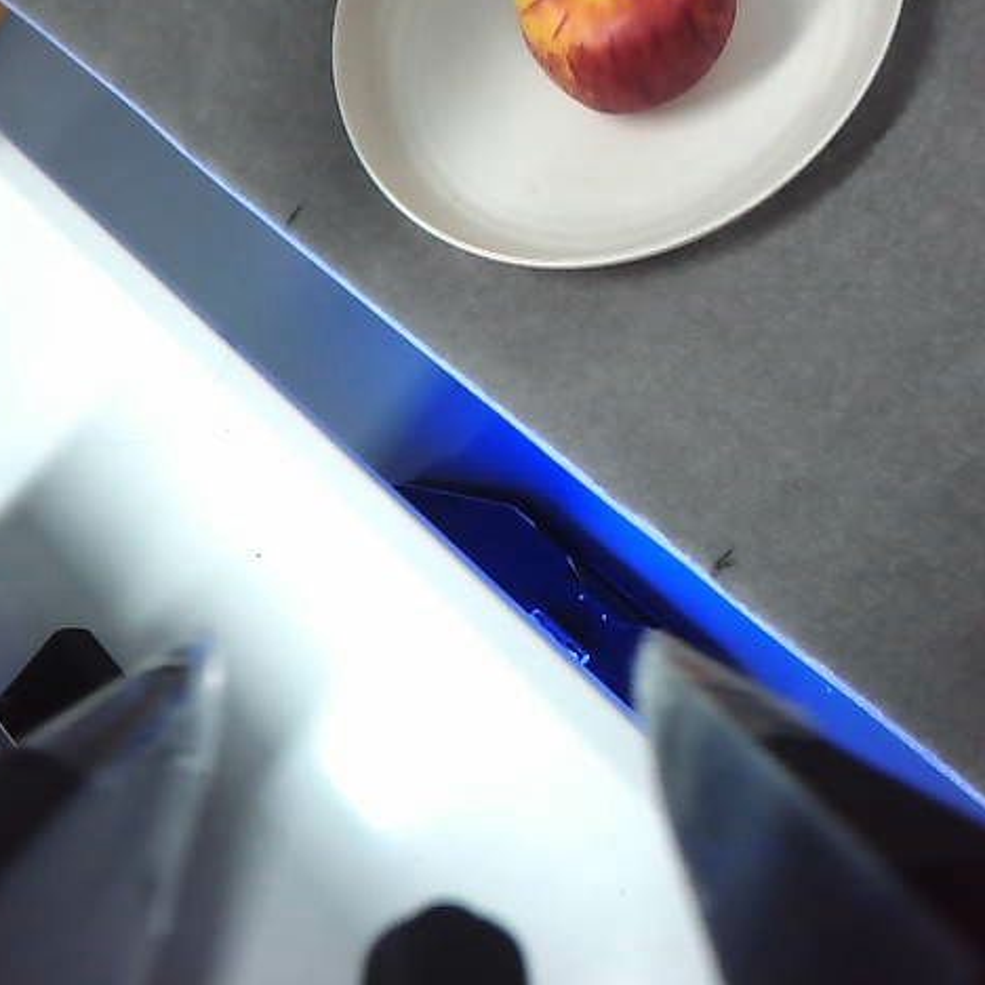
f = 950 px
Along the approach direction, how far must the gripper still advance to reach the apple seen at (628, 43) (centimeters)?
22.0 centimeters
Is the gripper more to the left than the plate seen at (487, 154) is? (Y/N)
Y
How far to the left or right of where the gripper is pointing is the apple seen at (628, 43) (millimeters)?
right by 64 millimeters
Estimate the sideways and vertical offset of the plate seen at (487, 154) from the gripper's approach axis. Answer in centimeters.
right by 2.2 centimeters and up by 5.6 centimeters
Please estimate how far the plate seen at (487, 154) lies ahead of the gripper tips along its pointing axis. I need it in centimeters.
26.8 centimeters
